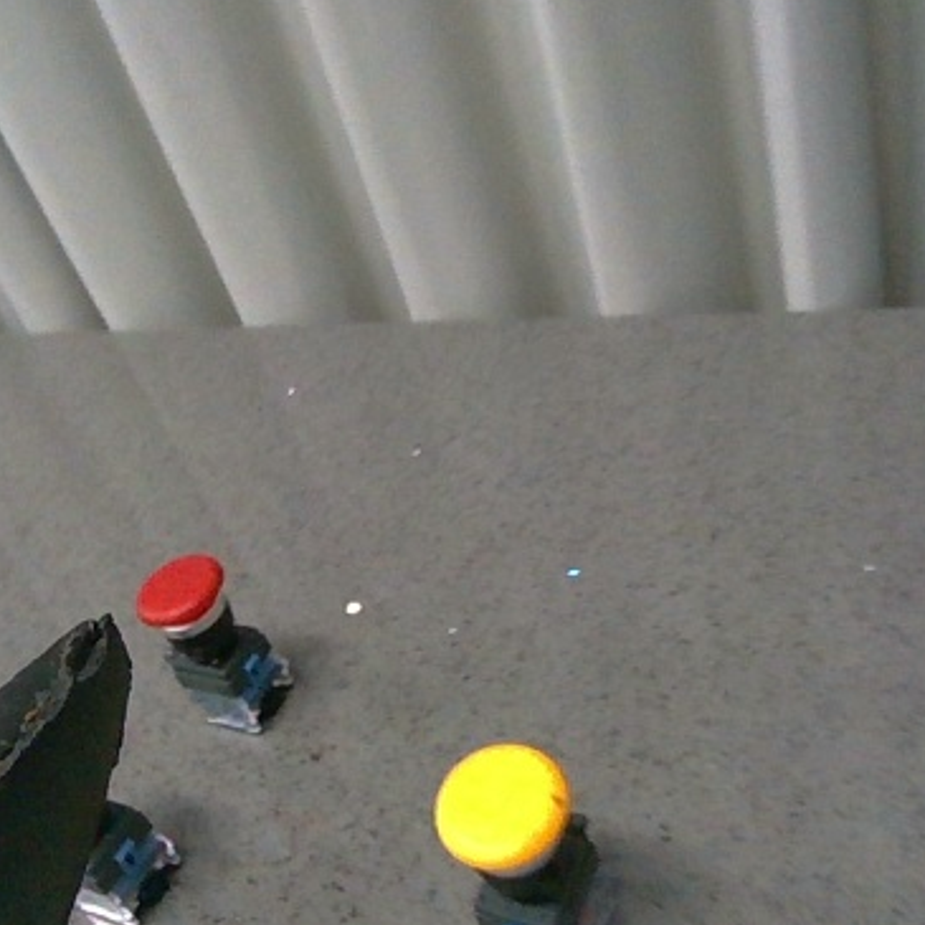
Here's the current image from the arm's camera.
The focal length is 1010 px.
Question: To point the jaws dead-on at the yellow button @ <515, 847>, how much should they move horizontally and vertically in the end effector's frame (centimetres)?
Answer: The gripper should go 1.7 cm to the right and 16.4 cm down.

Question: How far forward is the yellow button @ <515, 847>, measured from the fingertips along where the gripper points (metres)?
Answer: About 0.099 m.

